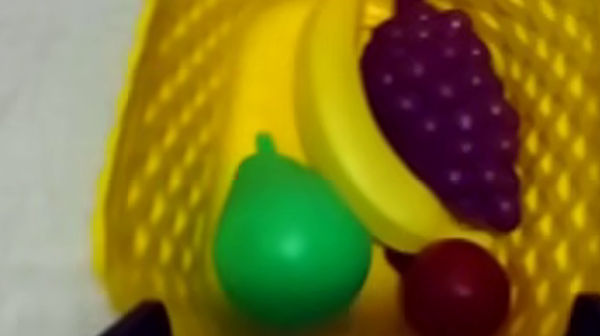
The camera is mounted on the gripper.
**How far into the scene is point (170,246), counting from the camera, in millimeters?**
237 millimeters

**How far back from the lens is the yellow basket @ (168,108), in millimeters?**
254 millimeters

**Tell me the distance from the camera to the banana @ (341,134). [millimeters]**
295 millimeters

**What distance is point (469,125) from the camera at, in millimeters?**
283 millimeters

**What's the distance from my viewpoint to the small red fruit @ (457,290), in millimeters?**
246 millimeters

